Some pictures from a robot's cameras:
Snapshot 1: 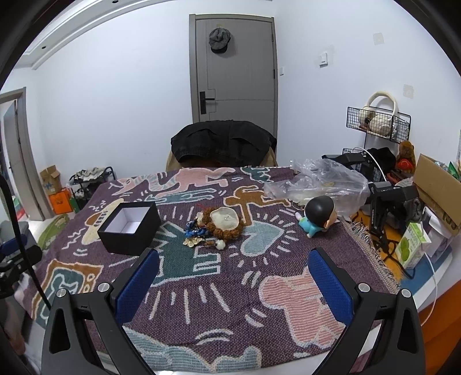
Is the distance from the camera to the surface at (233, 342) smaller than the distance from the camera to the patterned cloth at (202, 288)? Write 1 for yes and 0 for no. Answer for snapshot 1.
1
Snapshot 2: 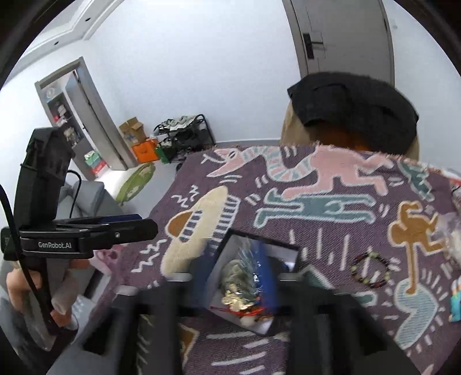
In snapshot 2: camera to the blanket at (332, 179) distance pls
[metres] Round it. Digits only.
0.33
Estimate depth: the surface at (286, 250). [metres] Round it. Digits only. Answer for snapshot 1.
0.31
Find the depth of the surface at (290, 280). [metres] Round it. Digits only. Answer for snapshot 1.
0.25
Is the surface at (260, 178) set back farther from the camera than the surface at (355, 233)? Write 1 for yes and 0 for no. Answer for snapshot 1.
1
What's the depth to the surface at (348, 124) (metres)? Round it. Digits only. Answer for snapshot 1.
0.59
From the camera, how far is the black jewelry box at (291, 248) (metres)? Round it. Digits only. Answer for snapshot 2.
0.20
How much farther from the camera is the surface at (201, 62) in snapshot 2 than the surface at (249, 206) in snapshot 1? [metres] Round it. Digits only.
0.82
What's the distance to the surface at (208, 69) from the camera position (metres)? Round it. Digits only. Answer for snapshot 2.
1.32
